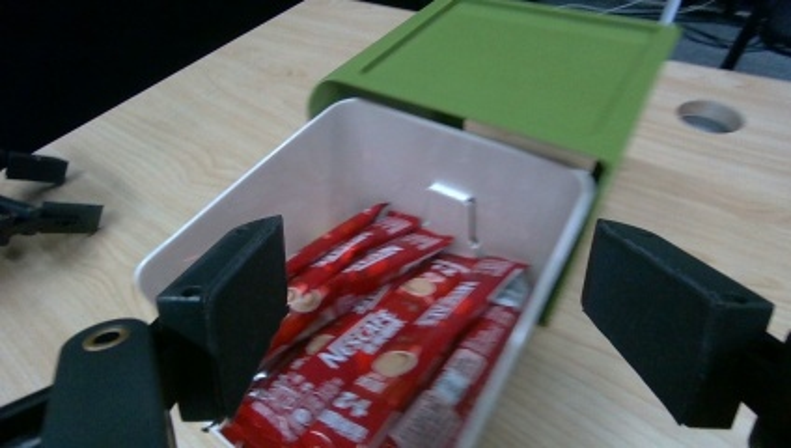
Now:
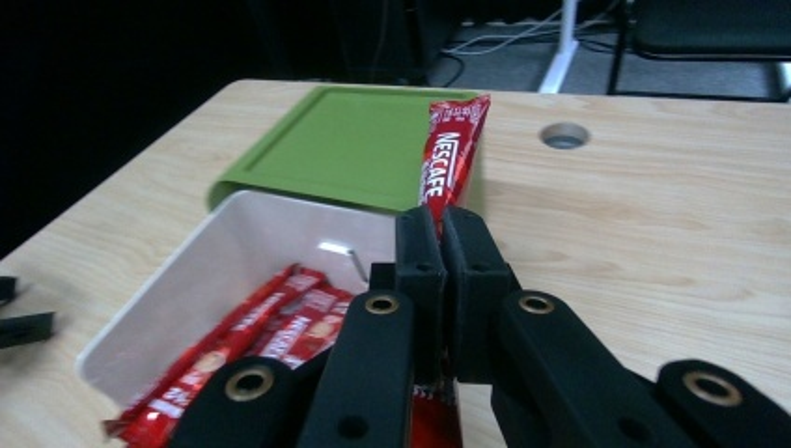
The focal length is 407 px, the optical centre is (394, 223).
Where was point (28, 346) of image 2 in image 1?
[73, 236]
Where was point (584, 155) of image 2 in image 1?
[737, 144]
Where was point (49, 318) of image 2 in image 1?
[97, 211]
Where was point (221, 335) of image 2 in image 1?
[297, 269]
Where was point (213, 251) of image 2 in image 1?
[303, 166]
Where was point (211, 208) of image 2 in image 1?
[312, 112]
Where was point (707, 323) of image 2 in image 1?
out of view
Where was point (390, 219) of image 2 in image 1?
[557, 165]
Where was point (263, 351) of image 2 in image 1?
[346, 300]
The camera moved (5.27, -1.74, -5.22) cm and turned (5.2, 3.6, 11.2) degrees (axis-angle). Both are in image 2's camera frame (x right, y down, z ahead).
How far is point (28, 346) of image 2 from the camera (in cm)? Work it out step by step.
In image 1: (73, 236)
Lens distortion: small
With the camera's turn undone = (73, 236) rotated by (-5.2, -3.6, -11.2) degrees = (37, 344)
Disparity in x = 37 - 28 = 9 px, too small to triangulate
Depth ≈ 36.2 cm
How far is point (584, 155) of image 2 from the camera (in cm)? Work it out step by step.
In image 1: (737, 144)
Lens distortion: small
With the camera's turn undone = (737, 144) rotated by (-5.2, -3.6, -11.2) degrees = (673, 126)
Disparity in x = 673 - 584 = 89 px
Pixels from centre = 673 - 394 = 279 px
Depth = (focal length * move right - pixels from centre * move ahead) / disparity = (407 * 5.27 - 279 * (-5.22)) / 89 = (2144.89 - (-1456.38)) / 89 = 3601.27 / 89 = 40.5 cm
